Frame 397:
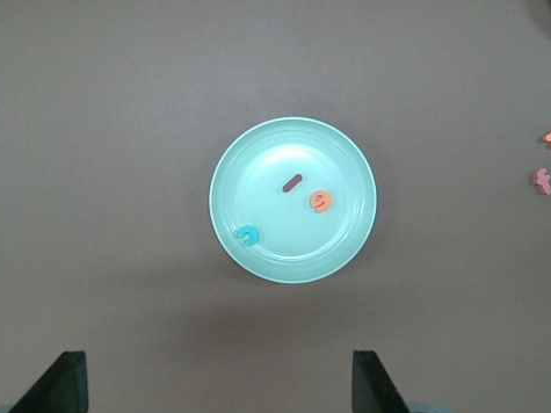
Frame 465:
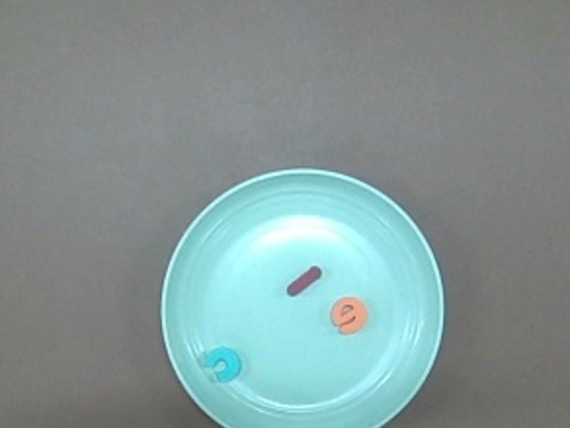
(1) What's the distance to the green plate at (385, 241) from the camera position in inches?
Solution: 21.4 in
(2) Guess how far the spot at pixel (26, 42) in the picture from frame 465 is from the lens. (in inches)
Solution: 21.6 in
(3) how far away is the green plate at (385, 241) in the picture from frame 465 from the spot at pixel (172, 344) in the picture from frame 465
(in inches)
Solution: 6.6 in
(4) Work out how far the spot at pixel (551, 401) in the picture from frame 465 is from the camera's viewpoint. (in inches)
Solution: 22.0 in
